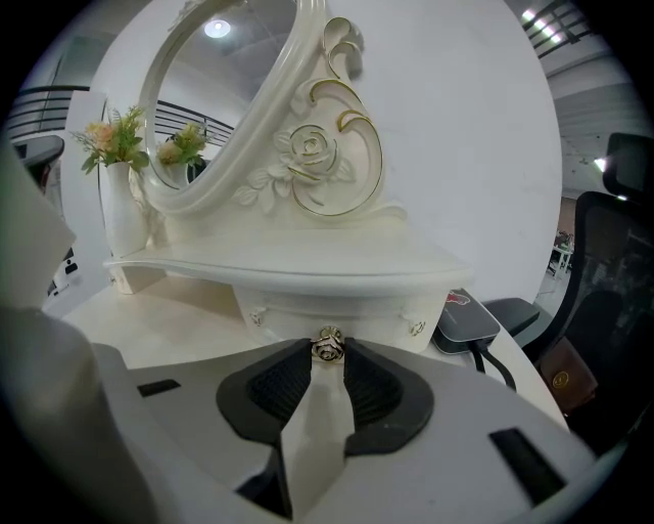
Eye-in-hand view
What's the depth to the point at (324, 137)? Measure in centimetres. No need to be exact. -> About 15 centimetres from the camera.
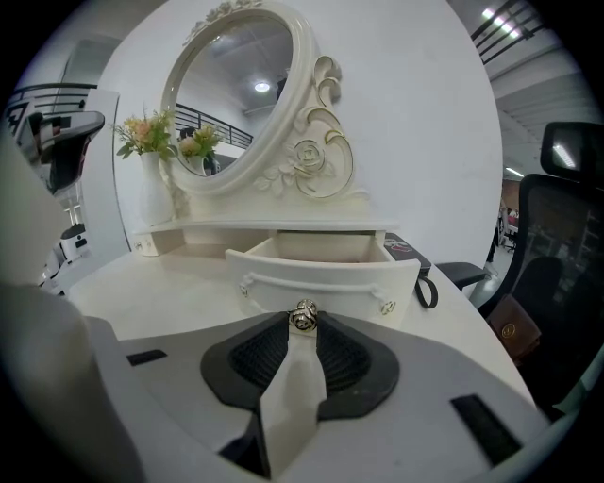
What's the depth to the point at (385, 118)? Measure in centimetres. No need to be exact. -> About 21 centimetres from the camera.
